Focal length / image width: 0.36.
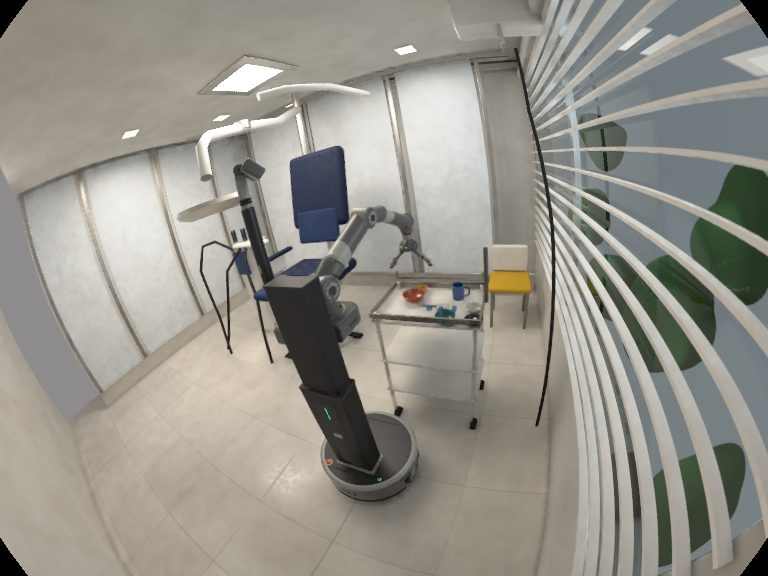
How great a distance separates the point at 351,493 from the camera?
4.124ft

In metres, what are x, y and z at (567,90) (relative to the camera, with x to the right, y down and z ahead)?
(0.949, -1.021, 0.942)

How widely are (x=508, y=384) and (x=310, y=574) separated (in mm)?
1975

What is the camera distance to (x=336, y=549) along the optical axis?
3.424 feet

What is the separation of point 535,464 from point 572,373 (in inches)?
26.53

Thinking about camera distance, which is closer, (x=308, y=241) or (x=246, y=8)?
(x=246, y=8)

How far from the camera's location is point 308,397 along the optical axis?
1.124 meters

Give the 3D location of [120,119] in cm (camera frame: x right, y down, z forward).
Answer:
(-253.6, -162.1, 140.8)

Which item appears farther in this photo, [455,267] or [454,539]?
[455,267]

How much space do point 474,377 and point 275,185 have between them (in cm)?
408.1

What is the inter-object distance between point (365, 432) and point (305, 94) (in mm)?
3921

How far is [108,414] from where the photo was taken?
2001mm

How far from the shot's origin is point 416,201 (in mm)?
3343

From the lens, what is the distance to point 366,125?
310.1 centimetres

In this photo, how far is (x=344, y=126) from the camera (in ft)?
10.523

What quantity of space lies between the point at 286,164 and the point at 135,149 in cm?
239.3

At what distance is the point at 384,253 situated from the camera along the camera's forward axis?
12.694 feet

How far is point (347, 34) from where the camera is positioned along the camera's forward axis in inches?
63.25

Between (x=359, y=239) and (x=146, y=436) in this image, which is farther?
(x=146, y=436)

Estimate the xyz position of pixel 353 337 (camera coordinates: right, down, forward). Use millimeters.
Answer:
(-335, 543, 2985)

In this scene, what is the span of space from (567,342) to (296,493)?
1.996 meters

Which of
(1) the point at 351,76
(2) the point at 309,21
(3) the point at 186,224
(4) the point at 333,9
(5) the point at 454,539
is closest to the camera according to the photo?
(5) the point at 454,539

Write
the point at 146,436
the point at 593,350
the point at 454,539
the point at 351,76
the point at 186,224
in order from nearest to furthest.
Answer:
the point at 593,350 < the point at 454,539 < the point at 146,436 < the point at 351,76 < the point at 186,224
